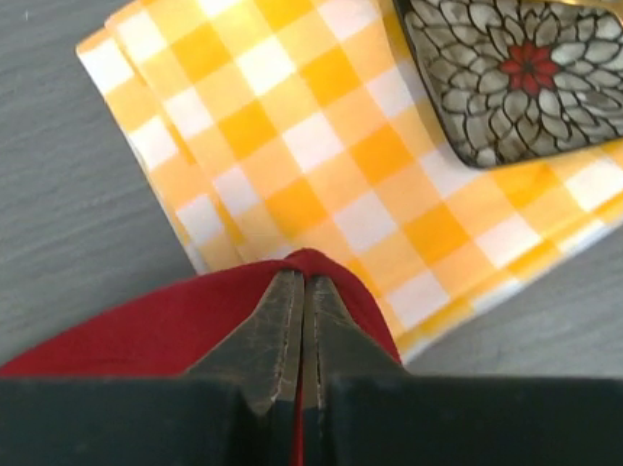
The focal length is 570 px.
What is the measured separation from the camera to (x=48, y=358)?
295 millimetres

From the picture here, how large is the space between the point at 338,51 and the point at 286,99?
0.04 meters

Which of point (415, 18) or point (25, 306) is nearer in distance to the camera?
point (415, 18)

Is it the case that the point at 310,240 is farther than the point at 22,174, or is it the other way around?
the point at 22,174

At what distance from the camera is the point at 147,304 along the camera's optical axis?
11.15 inches

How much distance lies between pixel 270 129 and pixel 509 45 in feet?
0.43

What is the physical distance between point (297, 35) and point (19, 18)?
0.17 meters

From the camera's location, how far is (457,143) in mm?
270

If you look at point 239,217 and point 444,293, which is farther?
point 239,217

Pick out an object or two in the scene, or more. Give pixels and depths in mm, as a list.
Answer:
- orange-and-white checked cloth (281, 93): 300 mm
- black flowered plate (544, 77): 283 mm

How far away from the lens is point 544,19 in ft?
0.94

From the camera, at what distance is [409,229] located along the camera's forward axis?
284 mm

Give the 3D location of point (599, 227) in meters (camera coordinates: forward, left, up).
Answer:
(0.275, -0.141, 0.003)

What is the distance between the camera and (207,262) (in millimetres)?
299

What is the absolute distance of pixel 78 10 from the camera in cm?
32.9

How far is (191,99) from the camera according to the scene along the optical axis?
12.01 inches

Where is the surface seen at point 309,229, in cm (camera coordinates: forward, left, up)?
(29.1, 0.1, 0.2)

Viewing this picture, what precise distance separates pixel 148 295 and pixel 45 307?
0.07 metres
